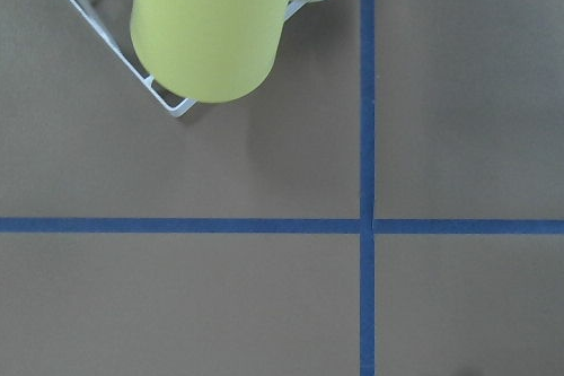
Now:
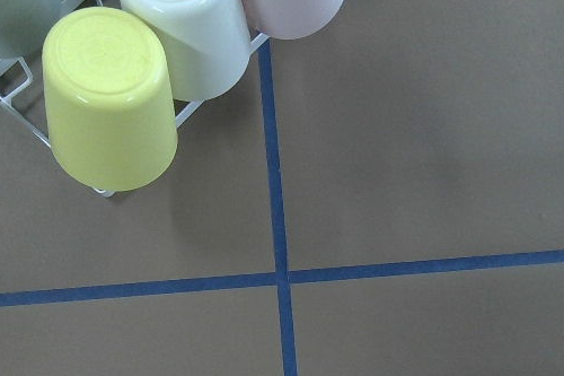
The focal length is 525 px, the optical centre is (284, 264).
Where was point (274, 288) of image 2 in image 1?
[357, 237]
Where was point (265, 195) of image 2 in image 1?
[355, 130]
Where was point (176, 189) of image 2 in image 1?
[254, 114]
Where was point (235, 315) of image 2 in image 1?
[310, 263]
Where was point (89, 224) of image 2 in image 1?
[154, 146]
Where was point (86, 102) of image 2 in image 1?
out of view
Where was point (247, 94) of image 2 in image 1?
[344, 9]
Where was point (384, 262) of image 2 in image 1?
[483, 218]
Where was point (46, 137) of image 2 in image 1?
[111, 42]
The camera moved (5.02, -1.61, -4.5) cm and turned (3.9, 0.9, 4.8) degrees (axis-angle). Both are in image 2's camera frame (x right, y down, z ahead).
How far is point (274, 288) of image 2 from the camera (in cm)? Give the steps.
Same point in image 1: (357, 237)
Lens distortion: small
With the camera's turn undone = (357, 237) rotated by (-3.9, -0.9, -4.8) degrees = (347, 267)
Parallax in x = 347 − 274 = 73 px
Pixels from centre = 347 − 284 = 63 px
Depth = (focal length × move right − pixels from centre × move ahead) / parallax = (525 × 5.02 − 63 × (-4.5)) / 73 = (2635.5 − (-283.5)) / 73 = 2919 / 73 = 40.0 cm
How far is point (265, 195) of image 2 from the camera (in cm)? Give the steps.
Same point in image 1: (355, 130)
Lens distortion: small
With the camera's turn undone = (355, 130) rotated by (-3.9, -0.9, -4.8) degrees = (336, 163)
Parallax in x = 336 − 265 = 71 px
Pixels from centre = 336 − 284 = 52 px
Depth = (focal length × move right − pixels from centre × move ahead) / parallax = (525 × 5.02 − 52 × (-4.5)) / 71 = (2635.5 − (-234)) / 71 = 2869.5 / 71 = 40.4 cm
